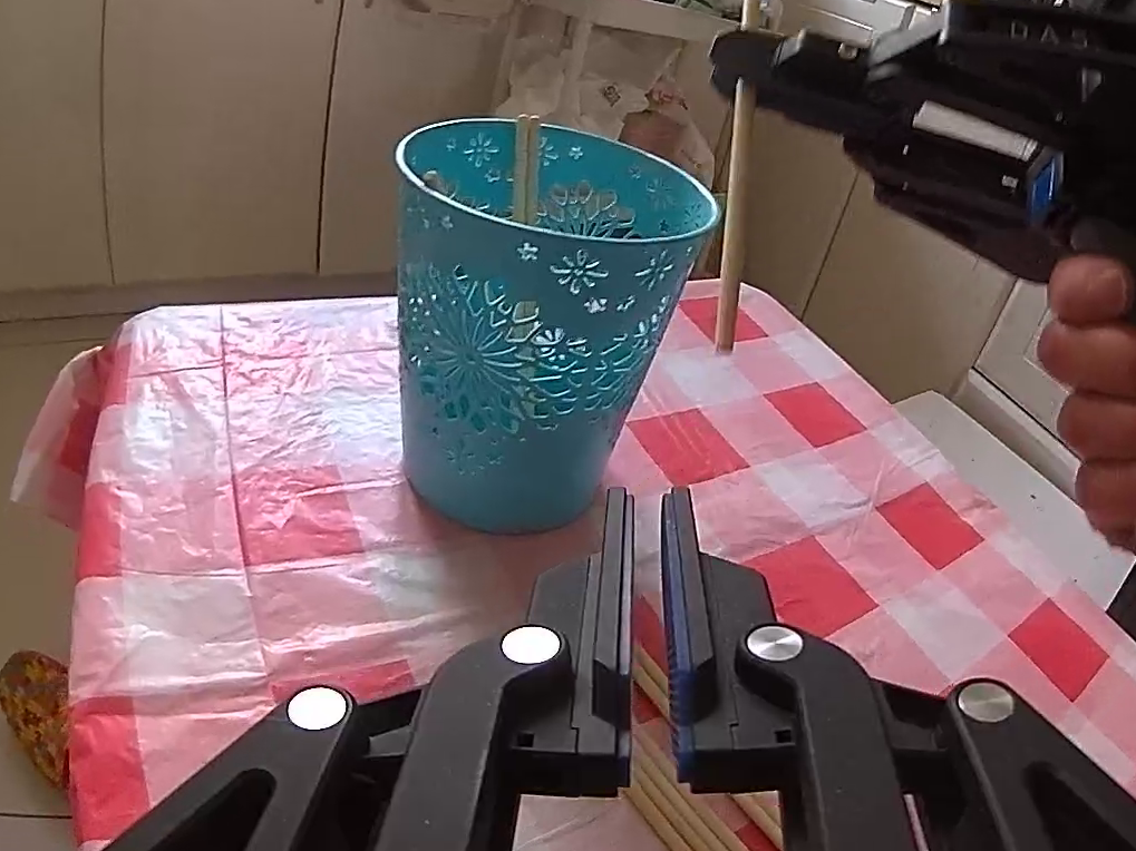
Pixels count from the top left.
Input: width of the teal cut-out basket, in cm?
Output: Approximately 10.7 cm
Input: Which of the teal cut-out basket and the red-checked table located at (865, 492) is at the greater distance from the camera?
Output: The red-checked table
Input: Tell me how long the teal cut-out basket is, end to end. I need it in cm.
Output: Approximately 19.1 cm
